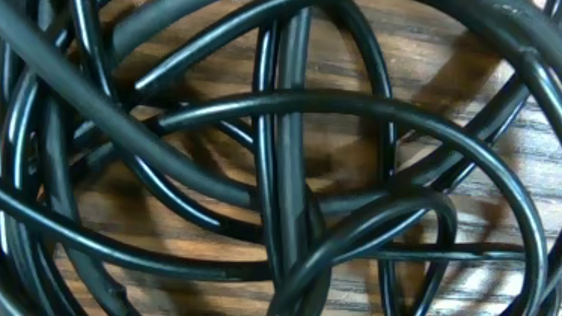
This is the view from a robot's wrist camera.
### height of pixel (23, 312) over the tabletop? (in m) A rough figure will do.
0.02 meters

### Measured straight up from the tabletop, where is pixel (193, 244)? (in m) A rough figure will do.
0.00 meters

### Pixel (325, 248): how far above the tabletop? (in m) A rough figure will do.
0.02 meters

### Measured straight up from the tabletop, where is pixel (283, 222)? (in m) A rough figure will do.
0.02 meters

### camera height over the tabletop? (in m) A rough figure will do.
0.09 meters

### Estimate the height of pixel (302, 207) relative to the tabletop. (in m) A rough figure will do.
0.02 meters

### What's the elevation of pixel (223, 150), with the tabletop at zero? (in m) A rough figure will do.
0.00 meters

